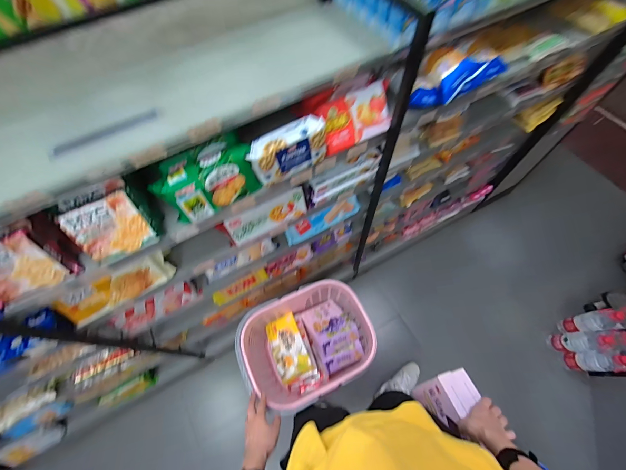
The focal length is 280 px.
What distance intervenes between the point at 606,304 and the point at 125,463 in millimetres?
2682

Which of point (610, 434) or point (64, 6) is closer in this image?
point (64, 6)

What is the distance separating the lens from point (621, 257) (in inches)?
64.94

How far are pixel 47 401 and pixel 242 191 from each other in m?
0.96

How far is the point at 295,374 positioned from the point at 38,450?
121.6 centimetres

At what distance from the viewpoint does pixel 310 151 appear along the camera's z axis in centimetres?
58.8

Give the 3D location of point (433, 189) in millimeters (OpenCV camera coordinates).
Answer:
(545, -204, 1244)

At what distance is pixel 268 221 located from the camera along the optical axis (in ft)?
2.48

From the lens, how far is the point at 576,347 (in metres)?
1.36

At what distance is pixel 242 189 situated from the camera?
23.59 inches

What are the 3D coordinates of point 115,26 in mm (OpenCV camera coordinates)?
(-369, -390, 517)

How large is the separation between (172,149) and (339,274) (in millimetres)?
1169

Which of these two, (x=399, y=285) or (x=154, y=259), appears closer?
(x=154, y=259)

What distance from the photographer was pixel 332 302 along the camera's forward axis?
3.479 ft

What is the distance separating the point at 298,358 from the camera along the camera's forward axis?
2.875 feet

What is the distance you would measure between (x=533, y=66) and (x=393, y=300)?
121.4cm

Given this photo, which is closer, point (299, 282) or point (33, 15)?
point (33, 15)

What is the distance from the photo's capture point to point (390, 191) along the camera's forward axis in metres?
1.01

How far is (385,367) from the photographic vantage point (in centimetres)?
155.8

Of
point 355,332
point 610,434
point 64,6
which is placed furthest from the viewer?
point 610,434

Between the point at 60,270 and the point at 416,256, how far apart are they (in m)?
1.59

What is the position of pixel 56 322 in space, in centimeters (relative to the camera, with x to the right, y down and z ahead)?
(-60.3, 20.7, 65.0)

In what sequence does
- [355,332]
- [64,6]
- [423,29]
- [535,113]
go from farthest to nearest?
1. [535,113]
2. [355,332]
3. [64,6]
4. [423,29]
